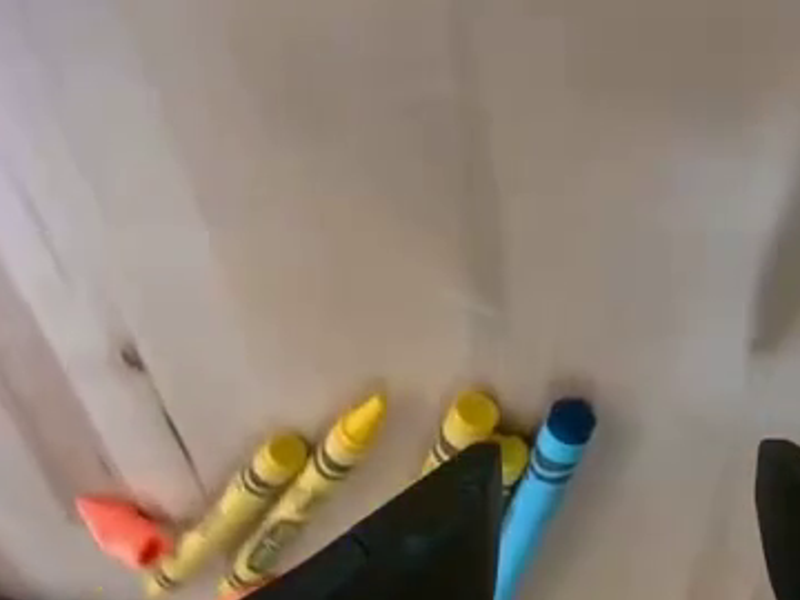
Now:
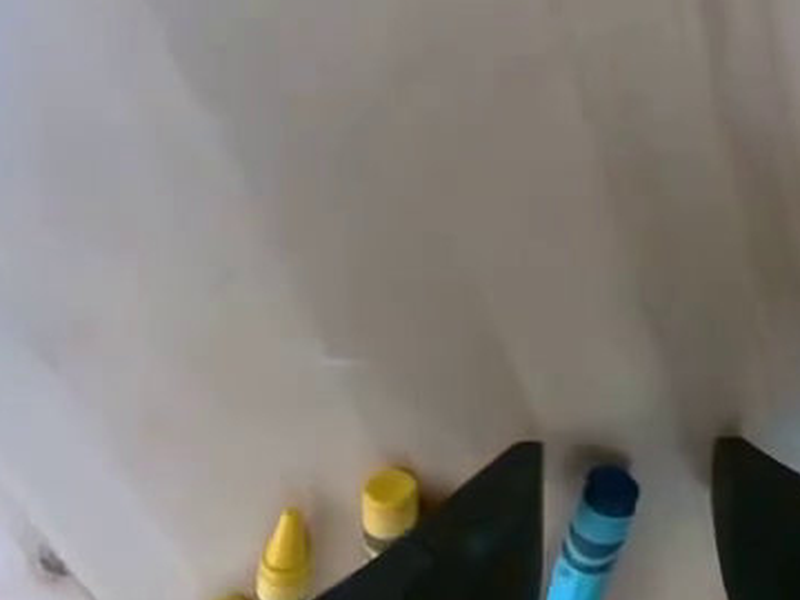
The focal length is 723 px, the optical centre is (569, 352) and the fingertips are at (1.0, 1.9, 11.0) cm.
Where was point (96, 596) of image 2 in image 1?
[164, 399]
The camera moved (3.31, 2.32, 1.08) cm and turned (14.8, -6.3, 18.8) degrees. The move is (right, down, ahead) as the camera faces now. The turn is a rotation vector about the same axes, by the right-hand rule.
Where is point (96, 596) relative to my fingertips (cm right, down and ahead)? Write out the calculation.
In image 1: (164, 399)
Lens distortion: small
Corrected for the turn = (164, 399) rotated by (-14.8, 6.3, -18.8) degrees = (304, 705)
Disparity in x = 304 - 96 = 208 px
Pixels from centre = 304 - 569 = -265 px
Depth = (focal length × move right - pixels from centre × move ahead) / disparity = (723 × 3.31 - (-265) × 1.08) / 208 = (2393.13 - (-286.2)) / 208 = 2679.33 / 208 = 12.9 cm
Right of the camera ≈ -8.6 cm
Down from the camera ≈ 4.4 cm
From the fingertips = (right, down, depth) - fingertips = (-8.6, 4.4, 12.9) - (1.0, 1.9, 11.0) = (-9.6, 2.5, 1.9) cm
Between the fingers? no
